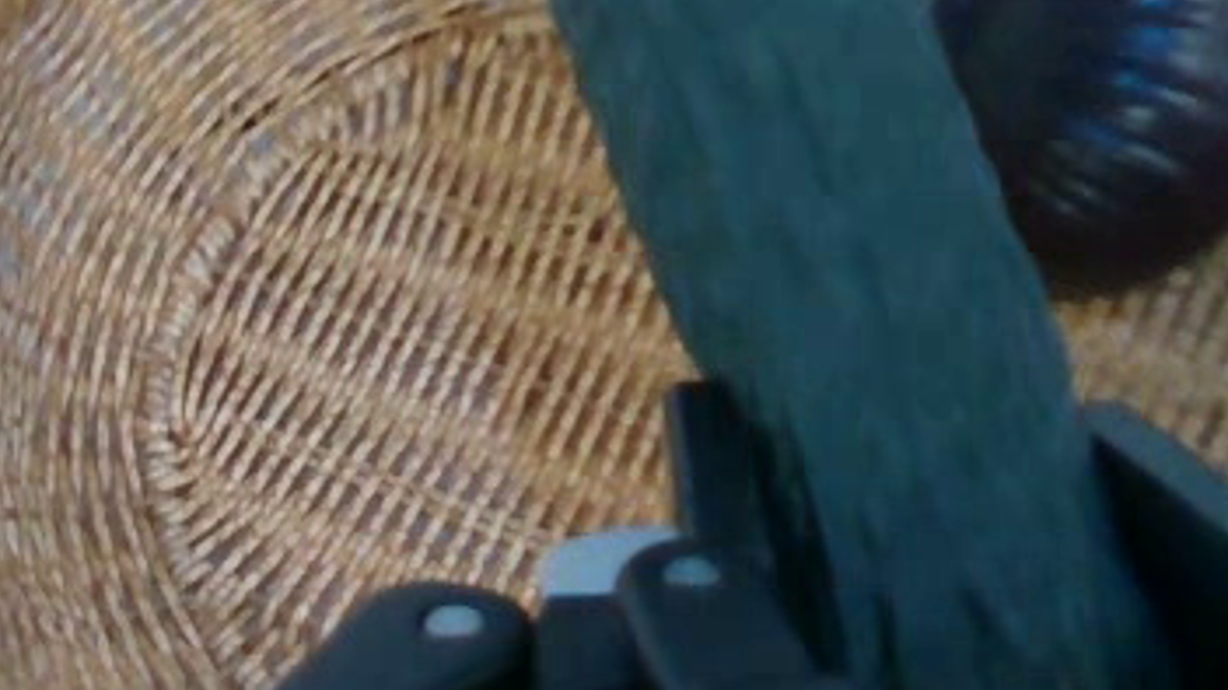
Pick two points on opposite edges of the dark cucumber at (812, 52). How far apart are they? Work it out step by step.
Actual size ≈ 2.9 cm
Edges: (603, 131), (927, 10)
Size in pixels = √((927 − 603)² + (131 − 10)²) = 346 px
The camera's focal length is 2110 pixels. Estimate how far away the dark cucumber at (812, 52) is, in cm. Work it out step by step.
Depth = focal length × actual size / size in pixels = 2110 × 2.9 / 346 = 17.7 cm
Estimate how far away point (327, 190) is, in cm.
43.2
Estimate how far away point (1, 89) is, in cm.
40.4
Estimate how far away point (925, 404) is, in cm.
16.1
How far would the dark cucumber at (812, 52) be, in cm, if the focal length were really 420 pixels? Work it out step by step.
Depth = focal length × actual size / size in pixels = 420 × 2.9 / 346 = 3.5 cm
